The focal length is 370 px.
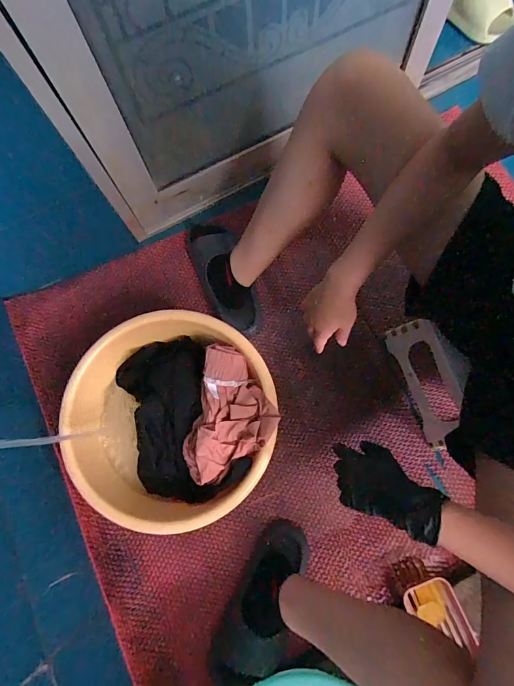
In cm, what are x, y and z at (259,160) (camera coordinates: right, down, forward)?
(0.5, -40.0, 81.2)

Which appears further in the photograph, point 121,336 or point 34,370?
point 34,370

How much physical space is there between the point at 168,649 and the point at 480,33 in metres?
1.45

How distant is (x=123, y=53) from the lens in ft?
1.71

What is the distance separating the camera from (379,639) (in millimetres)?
454

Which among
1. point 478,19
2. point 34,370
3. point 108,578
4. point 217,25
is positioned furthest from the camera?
point 478,19

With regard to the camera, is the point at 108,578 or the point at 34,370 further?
the point at 34,370

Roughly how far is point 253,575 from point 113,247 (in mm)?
714

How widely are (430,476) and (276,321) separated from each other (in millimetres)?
418

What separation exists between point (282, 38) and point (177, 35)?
0.18 meters

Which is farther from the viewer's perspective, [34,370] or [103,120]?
[34,370]

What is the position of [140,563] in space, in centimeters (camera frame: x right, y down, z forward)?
(-21.0, 39.6, 66.5)

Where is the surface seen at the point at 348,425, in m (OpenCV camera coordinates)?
(0.188, 0.168, 0.756)

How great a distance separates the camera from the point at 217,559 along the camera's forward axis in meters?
0.68

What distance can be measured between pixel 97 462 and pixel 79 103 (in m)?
0.58

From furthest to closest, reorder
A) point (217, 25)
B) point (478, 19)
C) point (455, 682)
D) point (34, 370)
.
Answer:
1. point (478, 19)
2. point (34, 370)
3. point (217, 25)
4. point (455, 682)

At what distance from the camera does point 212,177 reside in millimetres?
794

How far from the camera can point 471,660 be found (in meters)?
0.40

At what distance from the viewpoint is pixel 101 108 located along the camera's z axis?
0.57 m

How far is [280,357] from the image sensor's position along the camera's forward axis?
78.2 centimetres

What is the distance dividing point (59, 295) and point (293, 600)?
0.74 metres

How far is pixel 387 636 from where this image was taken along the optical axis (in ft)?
1.49

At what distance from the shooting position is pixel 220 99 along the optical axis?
0.66 meters
